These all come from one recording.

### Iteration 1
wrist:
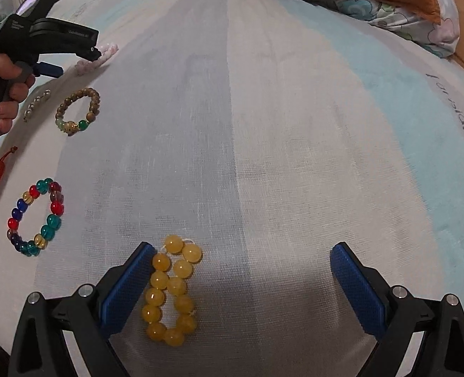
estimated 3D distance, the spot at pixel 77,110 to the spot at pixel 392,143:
11.5 in
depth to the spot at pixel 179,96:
6.6 in
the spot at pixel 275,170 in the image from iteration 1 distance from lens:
5.2 in
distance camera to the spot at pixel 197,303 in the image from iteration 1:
3.8 in

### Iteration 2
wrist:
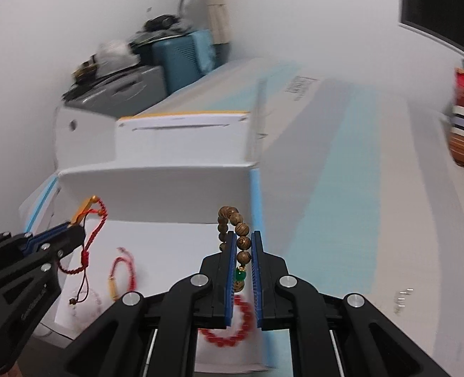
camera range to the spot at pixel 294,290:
2.6 in
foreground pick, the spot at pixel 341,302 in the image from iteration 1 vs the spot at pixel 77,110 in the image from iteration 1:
the spot at pixel 341,302 in the image from iteration 1
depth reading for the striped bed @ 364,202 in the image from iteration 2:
15.1 in
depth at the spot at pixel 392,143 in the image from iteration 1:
5.7 in
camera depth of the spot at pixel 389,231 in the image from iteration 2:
12.7 in
